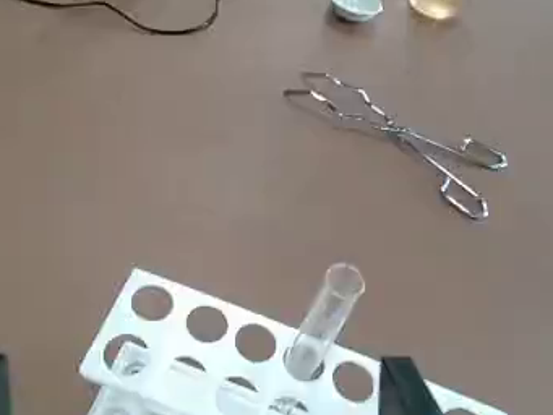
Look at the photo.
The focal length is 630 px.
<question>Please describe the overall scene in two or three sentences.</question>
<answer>The photo shows a brown tabletop with a white rack with round holes in the foreground, holding a clear tube. A pair of shiny metal tongs lies further back on the table. A dark cable, a small white dish and a container of pale yellow liquid are partly visible along the top edge.</answer>
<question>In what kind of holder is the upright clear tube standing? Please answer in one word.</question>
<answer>Rack</answer>
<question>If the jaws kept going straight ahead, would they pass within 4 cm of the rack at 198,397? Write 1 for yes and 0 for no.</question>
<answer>0</answer>
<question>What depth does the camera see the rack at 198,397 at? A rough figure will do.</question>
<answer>The rack at 198,397 has a depth from the camera of 32 cm.</answer>
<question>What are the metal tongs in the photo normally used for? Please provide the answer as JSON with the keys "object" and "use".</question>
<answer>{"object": "metal tongs", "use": "gripping and lifting items, such as hot laboratory vessels"}</answer>
